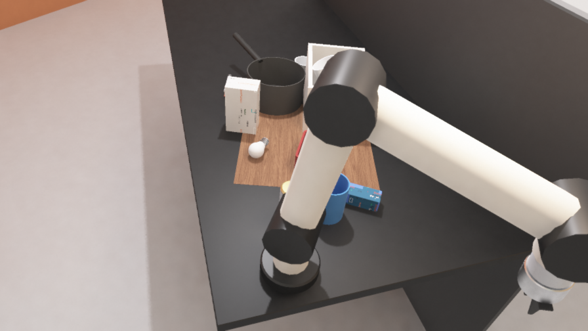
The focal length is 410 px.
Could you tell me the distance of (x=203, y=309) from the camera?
1.662m

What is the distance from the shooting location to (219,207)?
1.057 meters

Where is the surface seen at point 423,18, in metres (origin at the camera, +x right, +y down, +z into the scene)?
(0.452, -0.514, 1.416)

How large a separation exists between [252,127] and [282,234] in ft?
1.879

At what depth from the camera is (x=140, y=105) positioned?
267.5 cm

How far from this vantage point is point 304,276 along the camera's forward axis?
2.907ft

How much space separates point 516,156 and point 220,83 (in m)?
1.008

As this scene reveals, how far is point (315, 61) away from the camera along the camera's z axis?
4.819ft

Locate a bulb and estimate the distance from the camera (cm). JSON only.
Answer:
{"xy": [258, 148], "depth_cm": 118.3}

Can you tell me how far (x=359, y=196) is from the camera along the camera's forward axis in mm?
1078

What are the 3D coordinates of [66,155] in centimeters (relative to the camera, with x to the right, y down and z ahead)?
(-126.7, -5.3, 226.1)

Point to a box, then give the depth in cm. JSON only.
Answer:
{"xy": [242, 105], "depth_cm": 122.8}

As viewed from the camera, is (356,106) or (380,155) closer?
(356,106)

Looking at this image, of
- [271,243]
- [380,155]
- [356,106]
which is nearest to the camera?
[356,106]

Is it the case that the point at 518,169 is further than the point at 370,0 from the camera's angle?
No

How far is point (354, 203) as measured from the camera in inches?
43.17

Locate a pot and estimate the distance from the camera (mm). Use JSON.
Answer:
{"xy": [275, 76], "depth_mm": 1500}

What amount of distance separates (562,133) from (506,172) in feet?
1.753

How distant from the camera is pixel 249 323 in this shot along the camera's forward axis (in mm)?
855

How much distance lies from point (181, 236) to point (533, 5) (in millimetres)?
1628
